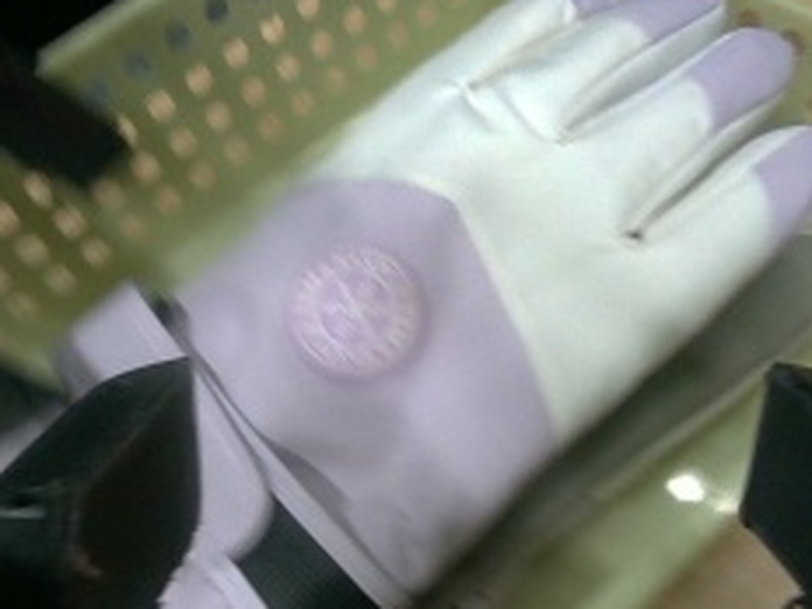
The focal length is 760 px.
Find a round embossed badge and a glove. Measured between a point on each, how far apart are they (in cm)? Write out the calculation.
Round embossed badge: pixel (355, 302), depth ≈ 16.5 cm
Glove: pixel (516, 243), depth ≈ 16.8 cm
Difference across the image ≈ 3.8 cm
Depth difference = 16.8 − 16.5 = 0.3 cm
Distance = √(difference across the image² + depth difference²) = √(3.8² + 0.3²) = 3.8 cm
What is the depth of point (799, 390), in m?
0.088
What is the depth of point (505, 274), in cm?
16.7
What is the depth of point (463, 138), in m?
0.177
